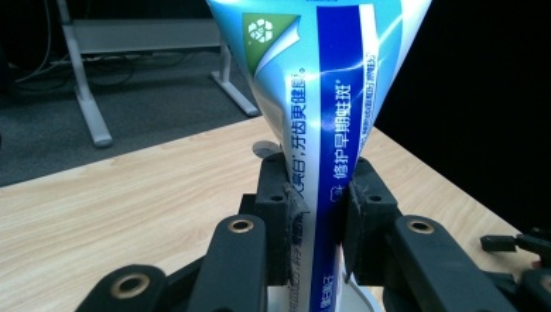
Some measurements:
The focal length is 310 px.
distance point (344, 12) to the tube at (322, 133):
2.9 centimetres
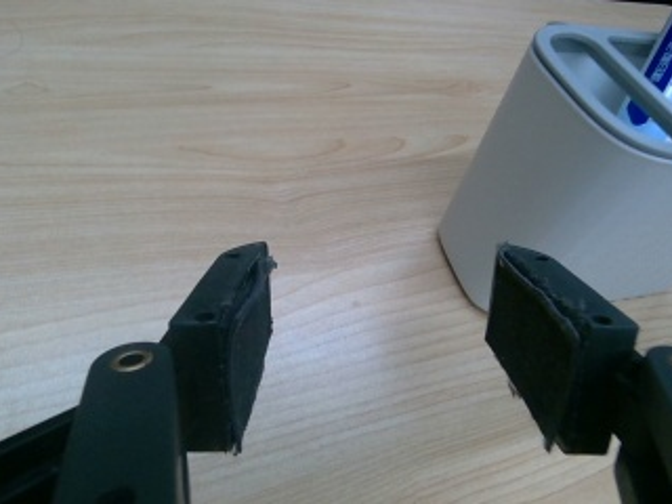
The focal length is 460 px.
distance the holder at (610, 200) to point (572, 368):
11.0 centimetres
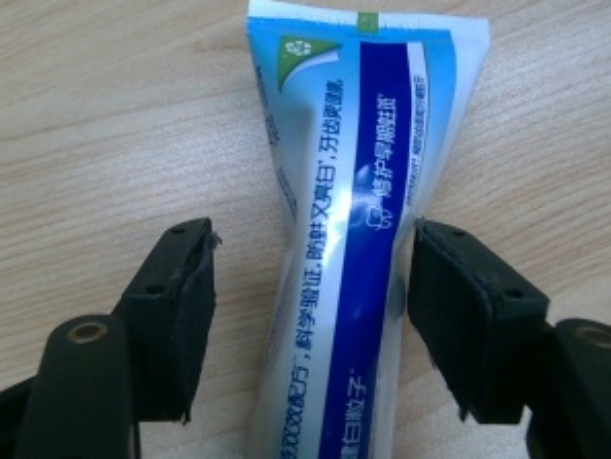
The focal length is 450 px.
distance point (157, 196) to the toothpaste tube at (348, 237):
6.6 centimetres
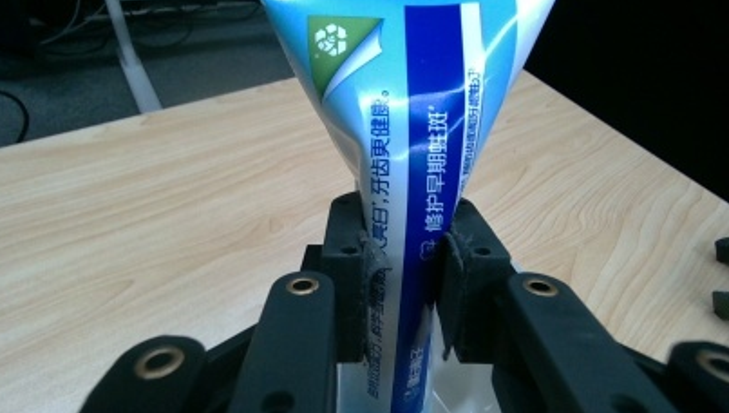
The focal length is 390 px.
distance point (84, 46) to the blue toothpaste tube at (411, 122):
188.9 centimetres
